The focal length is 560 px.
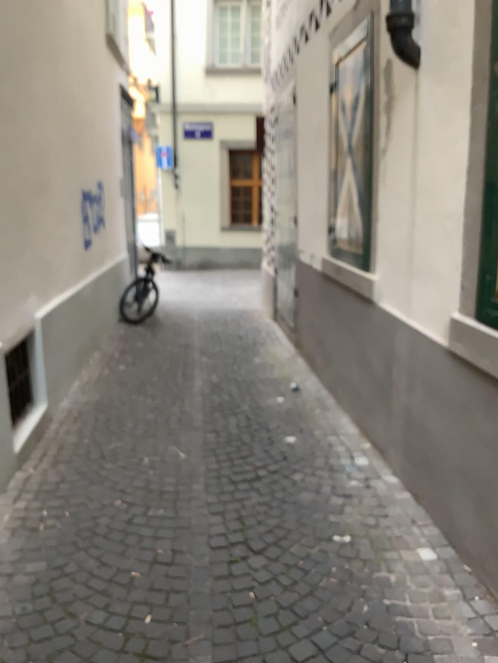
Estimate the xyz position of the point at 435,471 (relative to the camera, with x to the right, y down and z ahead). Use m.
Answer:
(0.85, 0.65, 2.57)

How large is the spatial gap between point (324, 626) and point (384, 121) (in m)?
2.52

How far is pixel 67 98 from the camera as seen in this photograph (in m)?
4.75

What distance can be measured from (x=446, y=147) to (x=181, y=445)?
2.29 m

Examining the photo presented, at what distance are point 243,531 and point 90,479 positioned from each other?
3.11 feet

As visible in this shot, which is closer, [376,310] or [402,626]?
[402,626]

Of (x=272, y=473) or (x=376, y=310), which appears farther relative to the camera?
(x=376, y=310)

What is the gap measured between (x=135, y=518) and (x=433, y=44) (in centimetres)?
256

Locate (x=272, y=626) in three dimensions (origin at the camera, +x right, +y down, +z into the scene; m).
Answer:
(0.08, 1.06, 2.02)

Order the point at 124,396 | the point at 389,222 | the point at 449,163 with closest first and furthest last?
the point at 449,163 < the point at 389,222 < the point at 124,396

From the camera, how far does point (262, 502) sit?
2.87m

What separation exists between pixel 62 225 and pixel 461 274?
3.33 m

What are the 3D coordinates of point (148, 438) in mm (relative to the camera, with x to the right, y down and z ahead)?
(-663, 703, 3662)

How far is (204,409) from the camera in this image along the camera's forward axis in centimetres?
420

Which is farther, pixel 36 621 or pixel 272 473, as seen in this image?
pixel 272 473

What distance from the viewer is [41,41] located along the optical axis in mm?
3969

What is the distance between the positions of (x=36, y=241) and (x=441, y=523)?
296cm

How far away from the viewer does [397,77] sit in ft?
9.52

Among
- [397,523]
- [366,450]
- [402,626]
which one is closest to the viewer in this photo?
[402,626]

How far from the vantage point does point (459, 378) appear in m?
2.33

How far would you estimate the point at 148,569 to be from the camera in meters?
2.33

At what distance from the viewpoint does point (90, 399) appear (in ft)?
14.0

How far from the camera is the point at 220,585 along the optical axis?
224cm
